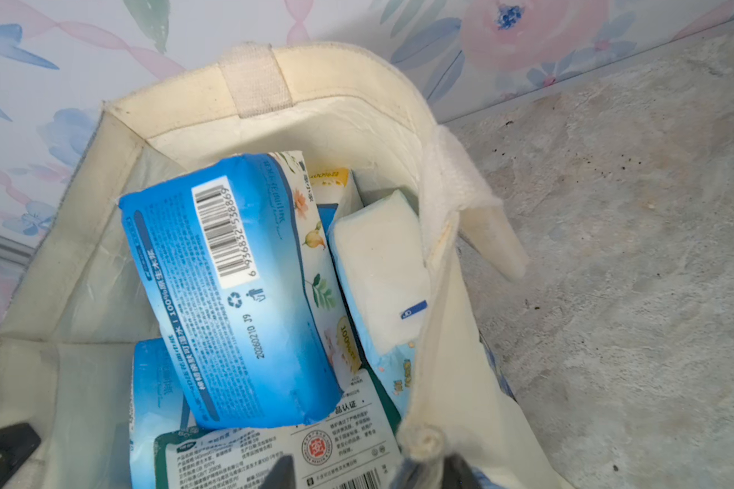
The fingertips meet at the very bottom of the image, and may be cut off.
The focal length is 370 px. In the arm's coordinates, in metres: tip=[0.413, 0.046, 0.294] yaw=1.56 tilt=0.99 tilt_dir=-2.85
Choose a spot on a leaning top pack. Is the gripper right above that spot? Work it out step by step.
Leaning top pack: at (236, 289)
Going straight down, the gripper lands at: (380, 477)
Gap right in the picture ≈ -0.097 m
Gap up in the picture ≈ 0.078 m
Picture right, in the arm's axes = (cos(yaw), sin(yaw)) = (cos(1.56), sin(1.56)) = (0.011, 1.000)
Picture up, in the arm's axes = (-sin(yaw), cos(yaw)) = (-1.000, 0.011)
Move = gap right × picture right + gap up × picture up = -0.097 × (0.011, 1.000) + 0.078 × (-1.000, 0.011) = (-0.079, -0.096) m
New position = tip + move = (0.413, 0.046) + (-0.079, -0.096) = (0.334, -0.050) m
Length of the move = √((-0.079)² + (-0.096)²) = 0.124 m
Lined up (within 0.02 m)? 0.124 ≥ 0.02, so no
